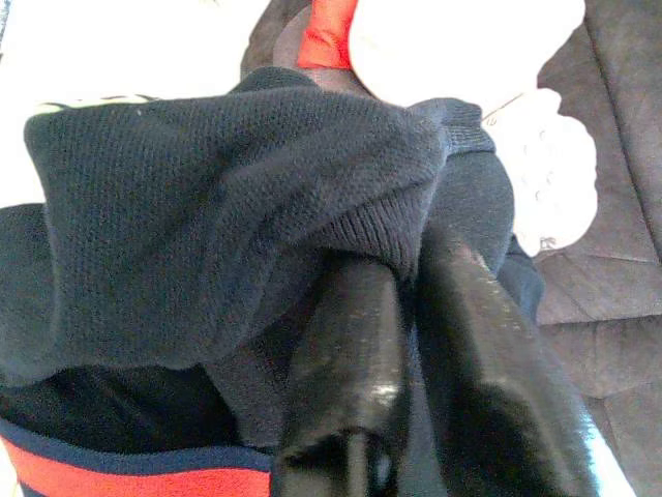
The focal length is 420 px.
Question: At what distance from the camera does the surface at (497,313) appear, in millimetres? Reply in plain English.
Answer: The surface at (497,313) sits 62 millimetres from the camera.

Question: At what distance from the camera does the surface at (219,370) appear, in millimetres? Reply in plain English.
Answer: The surface at (219,370) sits 99 millimetres from the camera.

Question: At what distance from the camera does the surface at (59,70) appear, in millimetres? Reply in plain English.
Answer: The surface at (59,70) sits 890 millimetres from the camera.

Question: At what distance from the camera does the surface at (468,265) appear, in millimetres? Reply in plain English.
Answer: The surface at (468,265) sits 75 millimetres from the camera.

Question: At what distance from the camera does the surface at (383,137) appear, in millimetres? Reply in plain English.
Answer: The surface at (383,137) sits 77 millimetres from the camera.

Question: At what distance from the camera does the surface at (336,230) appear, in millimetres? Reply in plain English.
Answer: The surface at (336,230) sits 74 millimetres from the camera.

